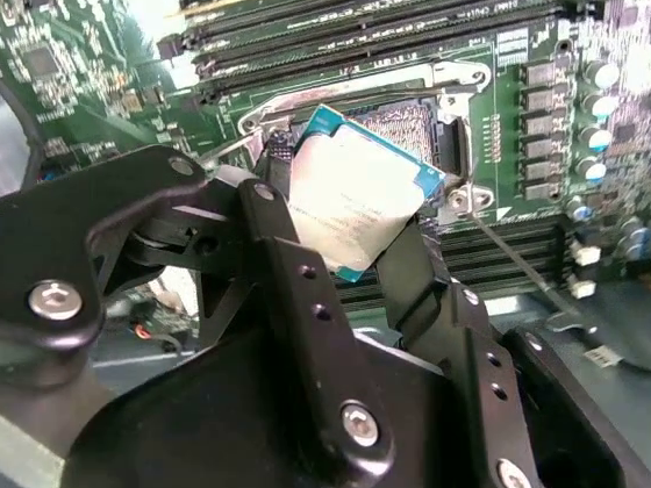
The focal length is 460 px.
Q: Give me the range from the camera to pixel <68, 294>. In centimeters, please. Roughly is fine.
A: Close to 6 cm.
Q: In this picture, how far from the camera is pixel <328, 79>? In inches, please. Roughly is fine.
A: Looks like 7 in.
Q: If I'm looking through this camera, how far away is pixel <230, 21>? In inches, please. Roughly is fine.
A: I'd say 7 in.
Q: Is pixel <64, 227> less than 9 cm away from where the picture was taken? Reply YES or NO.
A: YES.
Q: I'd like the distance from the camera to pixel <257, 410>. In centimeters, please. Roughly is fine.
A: Looks like 6 cm.
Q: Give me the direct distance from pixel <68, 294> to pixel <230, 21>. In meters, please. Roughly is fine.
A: approx 0.14 m
